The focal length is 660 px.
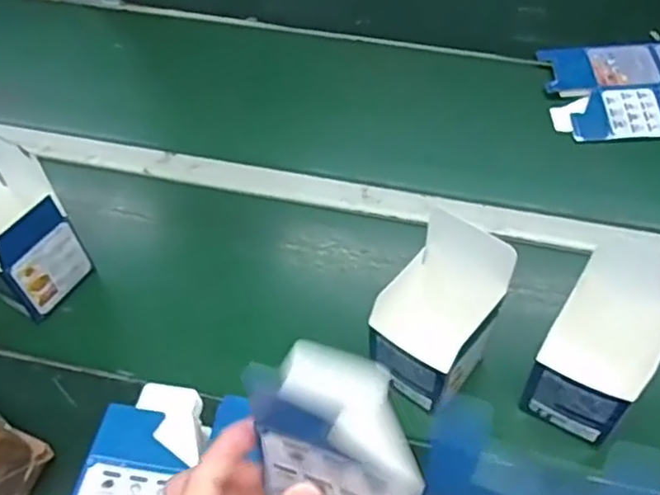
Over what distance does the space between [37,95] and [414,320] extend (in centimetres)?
62.0

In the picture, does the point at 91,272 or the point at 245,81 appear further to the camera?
the point at 245,81

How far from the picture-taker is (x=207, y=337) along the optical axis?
717 mm

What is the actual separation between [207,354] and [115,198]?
21.3 centimetres

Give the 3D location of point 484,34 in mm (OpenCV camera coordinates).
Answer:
(205, -282, 863)

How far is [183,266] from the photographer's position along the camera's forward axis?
2.417 feet

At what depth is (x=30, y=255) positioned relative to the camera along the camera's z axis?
24.79 inches

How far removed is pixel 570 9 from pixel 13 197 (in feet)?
2.752

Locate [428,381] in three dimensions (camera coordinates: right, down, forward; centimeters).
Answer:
(8.6, 11.7, 57.3)

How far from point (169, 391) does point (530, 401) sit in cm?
32.3

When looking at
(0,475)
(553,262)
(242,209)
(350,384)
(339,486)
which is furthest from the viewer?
(242,209)

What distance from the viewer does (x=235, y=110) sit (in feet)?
2.916

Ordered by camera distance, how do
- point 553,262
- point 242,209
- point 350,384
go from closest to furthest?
point 350,384 < point 553,262 < point 242,209

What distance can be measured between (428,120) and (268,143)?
216 millimetres

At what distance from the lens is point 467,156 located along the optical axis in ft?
2.775

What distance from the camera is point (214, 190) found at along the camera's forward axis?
76.4 centimetres

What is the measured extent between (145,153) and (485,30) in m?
0.467

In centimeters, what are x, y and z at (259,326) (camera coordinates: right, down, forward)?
(-7.7, 8.6, 72.1)

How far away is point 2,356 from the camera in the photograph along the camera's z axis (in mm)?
648

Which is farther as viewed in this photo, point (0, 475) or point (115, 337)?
point (115, 337)

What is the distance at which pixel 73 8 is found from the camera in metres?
0.953

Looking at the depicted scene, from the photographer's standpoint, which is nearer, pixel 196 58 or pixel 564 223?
pixel 564 223

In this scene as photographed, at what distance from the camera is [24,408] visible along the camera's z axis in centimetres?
60.9
